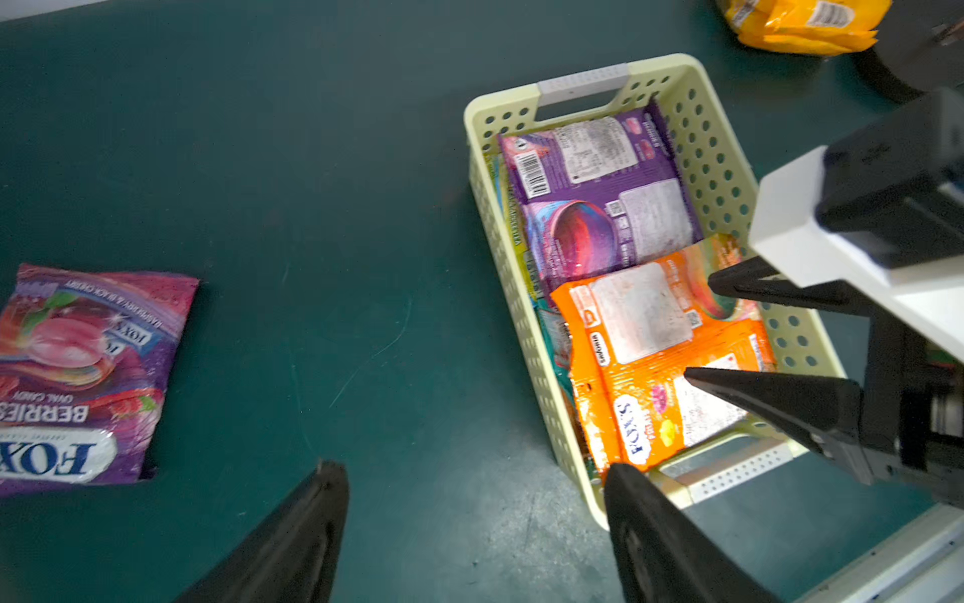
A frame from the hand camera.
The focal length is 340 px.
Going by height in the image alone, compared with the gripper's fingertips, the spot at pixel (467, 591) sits lower.
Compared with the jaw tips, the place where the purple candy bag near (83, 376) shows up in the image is higher.
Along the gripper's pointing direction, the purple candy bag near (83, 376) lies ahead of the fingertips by 12.9 cm.
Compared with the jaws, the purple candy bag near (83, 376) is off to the left.
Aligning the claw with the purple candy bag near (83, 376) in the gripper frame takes 28.4 cm to the left and 7.2 cm down.
